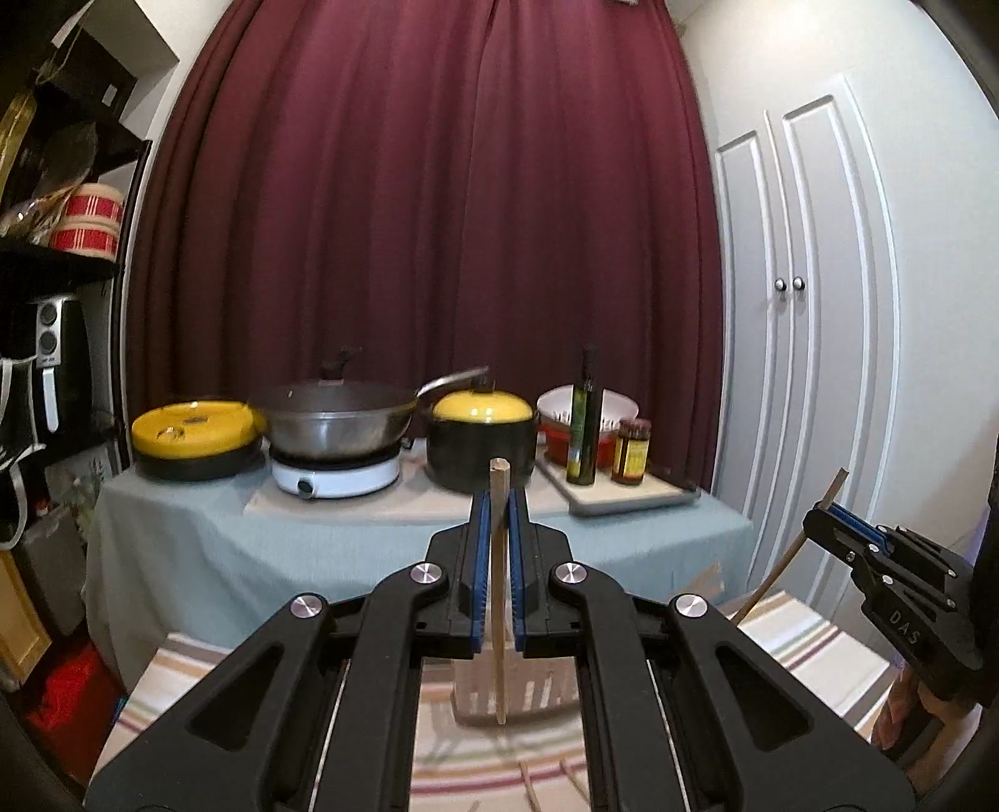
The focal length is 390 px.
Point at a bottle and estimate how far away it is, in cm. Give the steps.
Pixel: (587, 396)
Edge pixels: (580, 484), (592, 346)
Apparent size = √((592 − 580)² + (484 − 346)²) = 139 px
Physical size ≈ 26.8 cm
Depth = focal length × physical size ÷ apparent size = 390 × 26.8 ÷ 139 = 75.2 cm
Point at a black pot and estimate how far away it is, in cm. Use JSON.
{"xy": [480, 424], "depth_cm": 67.0}
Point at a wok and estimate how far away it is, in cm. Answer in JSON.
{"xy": [324, 421], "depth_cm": 54.8}
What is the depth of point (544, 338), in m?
1.086
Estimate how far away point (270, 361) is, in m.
0.907
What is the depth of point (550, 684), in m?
0.320
